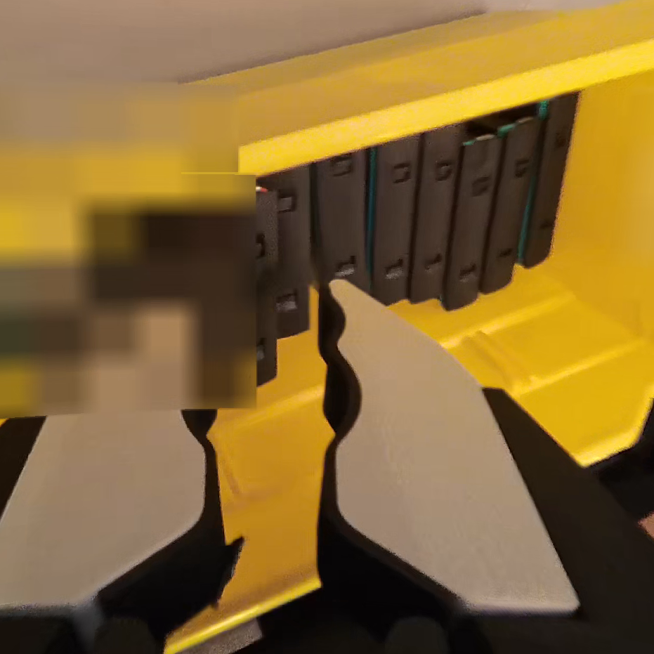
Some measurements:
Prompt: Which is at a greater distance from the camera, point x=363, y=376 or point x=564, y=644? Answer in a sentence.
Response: Between point x=363, y=376 and point x=564, y=644, the object deeper in the scene is point x=363, y=376.

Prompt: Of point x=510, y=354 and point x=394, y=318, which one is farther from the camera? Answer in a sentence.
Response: Of point x=394, y=318 and point x=510, y=354, the one with the larger depth is point x=510, y=354.

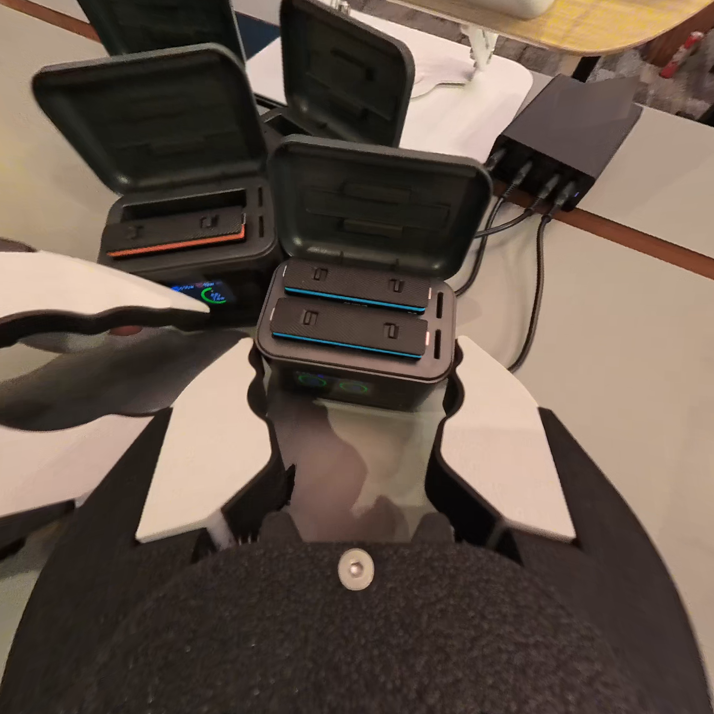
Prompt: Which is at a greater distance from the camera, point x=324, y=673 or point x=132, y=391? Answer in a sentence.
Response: Between point x=324, y=673 and point x=132, y=391, the object deeper in the scene is point x=132, y=391.

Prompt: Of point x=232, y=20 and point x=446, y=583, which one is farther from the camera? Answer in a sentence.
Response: Of point x=446, y=583 and point x=232, y=20, the one with the larger depth is point x=232, y=20.

